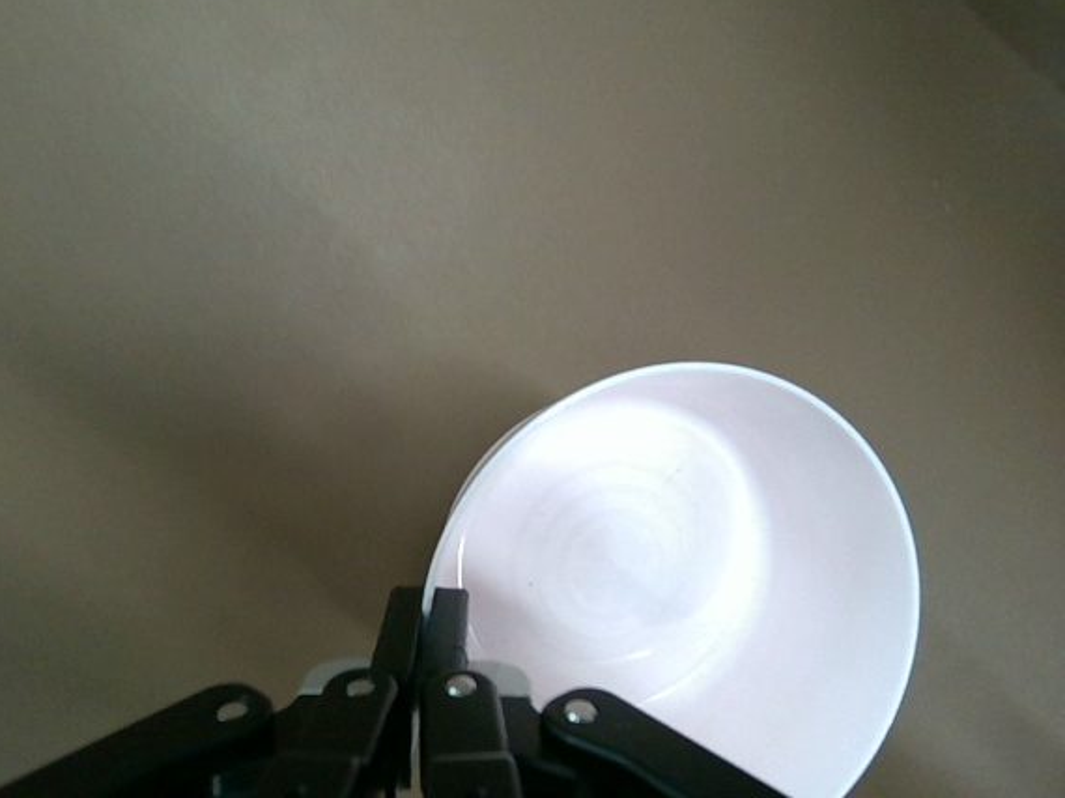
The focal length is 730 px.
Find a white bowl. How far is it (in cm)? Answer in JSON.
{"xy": [684, 544], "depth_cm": 20.0}
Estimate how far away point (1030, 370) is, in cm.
35.6
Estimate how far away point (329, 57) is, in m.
0.278
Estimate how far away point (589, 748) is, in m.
0.101
